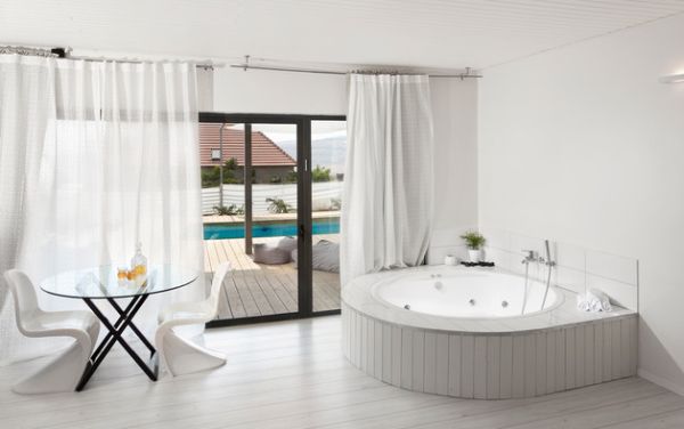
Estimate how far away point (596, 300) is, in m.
3.85
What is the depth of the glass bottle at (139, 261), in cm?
390.0
